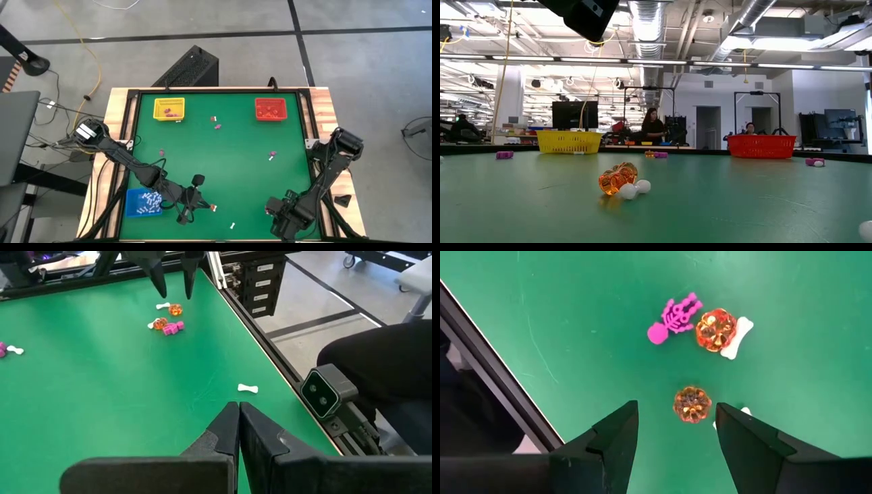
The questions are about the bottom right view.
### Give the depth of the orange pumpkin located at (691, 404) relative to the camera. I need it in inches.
4.8 inches

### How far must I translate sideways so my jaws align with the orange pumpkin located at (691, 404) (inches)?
0.3 inches to the right

